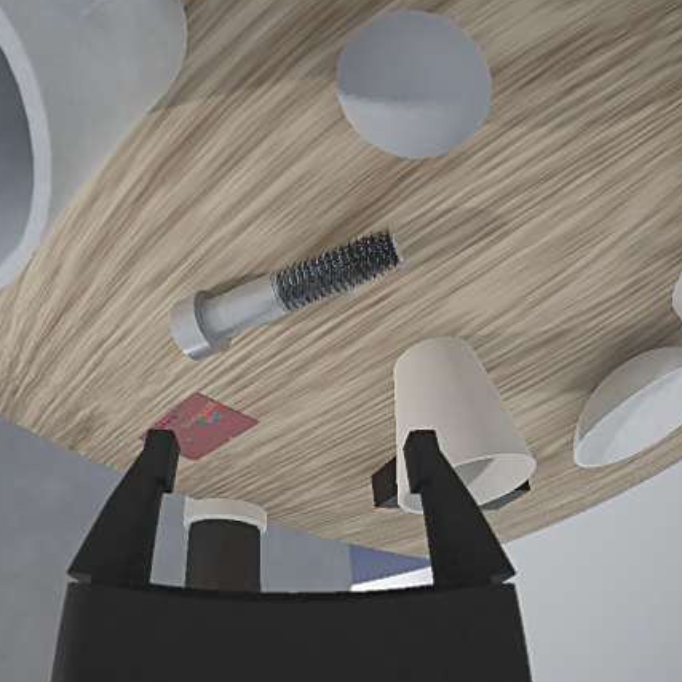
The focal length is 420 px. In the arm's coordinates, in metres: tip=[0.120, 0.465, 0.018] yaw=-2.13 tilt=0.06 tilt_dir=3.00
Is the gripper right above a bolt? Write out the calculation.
Bolt: pixel (278, 294)
Where the gripper would land: (287, 291)
Gap right in the picture ≈ -0.004 m
Gap up in the picture ≈ 0.000 m
Picture right, in the arm's axes = (cos(yaw), sin(yaw)) = (cos(-2.13), sin(-2.13)) = (-0.531, -0.848)
Picture up, in the arm's axes = (-sin(yaw), cos(yaw)) = (0.848, -0.531)
Move = gap right · picture right + gap up · picture up = -0.004 · (-0.531, -0.848) + 0.000 · (0.848, -0.531) = (0.002, 0.003) m
Goal = tip + move = (0.120, 0.465) + (0.002, 0.003) = (0.122, 0.468) m
Distance to move = √(0.002² + 0.003²) = 0.004 m
Lined up (within 0.02 m)? 0.004 < 0.02, so yes
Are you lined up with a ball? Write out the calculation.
Ball: pixel (414, 83)
Where the gripper would land: (287, 291)
Gap right in the picture ≈ 0.032 m
Gap up in the picture ≈ 0.093 m
Picture right, in the arm's axes = (cos(yaw), sin(yaw)) = (cos(-2.13), sin(-2.13)) = (-0.531, -0.848)
Picture up, in the arm's axes = (-sin(yaw), cos(yaw)) = (0.848, -0.531)
Move = gap right · picture right + gap up · picture up = 0.032 · (-0.531, -0.848) + 0.093 · (0.848, -0.531) = (0.062, -0.077) m
Goal = tip + move = (0.120, 0.465) + (0.062, -0.077) = (0.182, 0.388) m
Distance to move = √(0.062² + (-0.077)²) = 0.099 m
Lined up (within 0.02 m)? 0.099 ≥ 0.02, so no
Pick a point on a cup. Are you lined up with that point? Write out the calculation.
Cup: pixel (459, 417)
Where the gripper would land: (287, 291)
Gap right in the picture ≈ 0.079 m
Gap up in the picture ≈ -0.046 m
Picture right, in the arm's axes = (cos(yaw), sin(yaw)) = (cos(-2.13), sin(-2.13)) = (-0.531, -0.848)
Picture up, in the arm's axes = (-sin(yaw), cos(yaw)) = (0.848, -0.531)
Move = gap right · picture right + gap up · picture up = 0.079 · (-0.531, -0.848) + (-0.046) · (0.848, -0.531) = (-0.081, -0.043) m
Goal = tip + move = (0.120, 0.465) + (-0.081, -0.043) = (0.039, 0.422) m
Distance to move = √((-0.081)² + (-0.043)²) = 0.092 m
Lined up (within 0.02 m)? 0.092 ≥ 0.02, so no
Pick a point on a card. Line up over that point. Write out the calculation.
Card: pixel (203, 425)
Where the gripper would land: (287, 291)
Gap right in the picture ≈ -0.061 m
Gap up in the picture ≈ -0.140 m
Picture right, in the arm's axes = (cos(yaw), sin(yaw)) = (cos(-2.13), sin(-2.13)) = (-0.531, -0.848)
Picture up, in the arm's axes = (-sin(yaw), cos(yaw)) = (0.848, -0.531)
Move = gap right · picture right + gap up · picture up = -0.061 · (-0.531, -0.848) + (-0.140) · (0.848, -0.531) = (-0.086, 0.126) m
Goal = tip + move = (0.120, 0.465) + (-0.086, 0.126) = (0.034, 0.591) m
Distance to move = √((-0.086)² + 0.126²) = 0.153 m
Lined up to begin with (within 0.02 m)? 0.153 ≥ 0.02, so no
